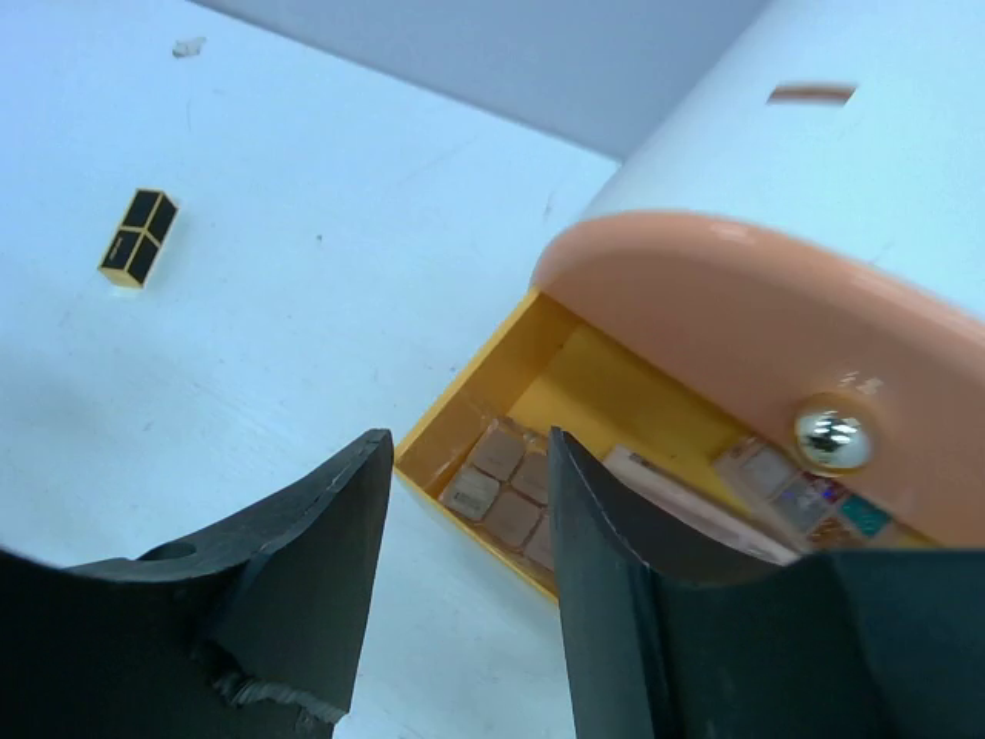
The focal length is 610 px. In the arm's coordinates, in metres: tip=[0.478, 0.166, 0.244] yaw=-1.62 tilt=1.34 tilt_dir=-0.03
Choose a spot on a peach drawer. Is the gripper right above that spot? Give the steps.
Peach drawer: at (725, 324)
Where the gripper would land: (511, 575)
Gap right in the picture ~ 0.079 m
Gap up in the picture ~ 0.051 m
Picture right, in the arm's axes = (cos(yaw), sin(yaw)) = (cos(-1.62), sin(-1.62)) = (-0.049, -0.999)
Picture up, in the arm's axes = (-sin(yaw), cos(yaw)) = (0.999, -0.049)
Move = gap right * picture right + gap up * picture up = 0.079 * (-0.049, -0.999) + 0.051 * (0.999, -0.049) = (0.047, -0.081) m
Goal = tip + move = (0.478, 0.166) + (0.047, -0.081) = (0.525, 0.085) m
Length of the move = sqrt(0.047**2 + (-0.081)**2) = 0.094 m
Lined up (within 0.02 m)? 0.094 >= 0.02, so no
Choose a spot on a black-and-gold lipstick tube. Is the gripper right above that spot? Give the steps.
Black-and-gold lipstick tube: at (137, 234)
Where the gripper would land: (511, 575)
Gap right in the picture ~ -0.274 m
Gap up in the picture ~ 0.235 m
Picture right, in the arm's axes = (cos(yaw), sin(yaw)) = (cos(-1.62), sin(-1.62)) = (-0.049, -0.999)
Picture up, in the arm's axes = (-sin(yaw), cos(yaw)) = (0.999, -0.049)
Move = gap right * picture right + gap up * picture up = -0.274 * (-0.049, -0.999) + 0.235 * (0.999, -0.049) = (0.248, 0.262) m
Goal = tip + move = (0.478, 0.166) + (0.248, 0.262) = (0.726, 0.428) m
Length of the move = sqrt(0.248**2 + 0.262**2) = 0.361 m
Lined up (within 0.02 m)? 0.361 >= 0.02, so no
